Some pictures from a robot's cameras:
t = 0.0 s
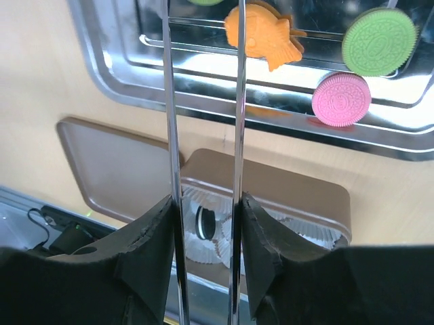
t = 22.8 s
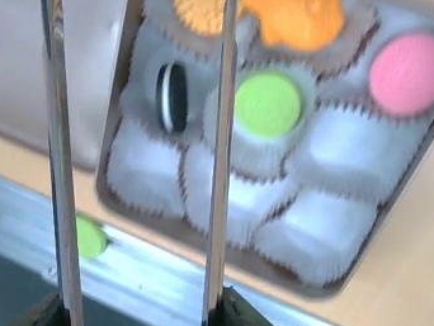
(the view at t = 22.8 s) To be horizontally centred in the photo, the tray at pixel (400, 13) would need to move left.
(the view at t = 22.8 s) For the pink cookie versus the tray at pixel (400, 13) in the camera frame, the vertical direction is down.
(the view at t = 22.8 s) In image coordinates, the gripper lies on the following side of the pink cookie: left.
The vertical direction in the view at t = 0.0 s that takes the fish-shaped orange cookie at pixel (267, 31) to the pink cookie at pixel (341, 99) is down.
